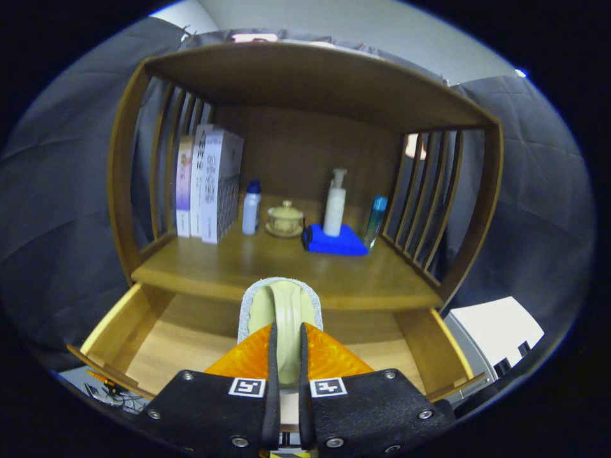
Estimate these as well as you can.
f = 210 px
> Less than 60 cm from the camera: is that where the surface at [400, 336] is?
Yes.
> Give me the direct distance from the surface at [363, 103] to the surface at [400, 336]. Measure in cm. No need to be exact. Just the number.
55
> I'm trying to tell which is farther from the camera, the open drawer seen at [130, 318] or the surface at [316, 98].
surface at [316, 98]
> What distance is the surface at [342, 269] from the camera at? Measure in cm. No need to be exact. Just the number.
38
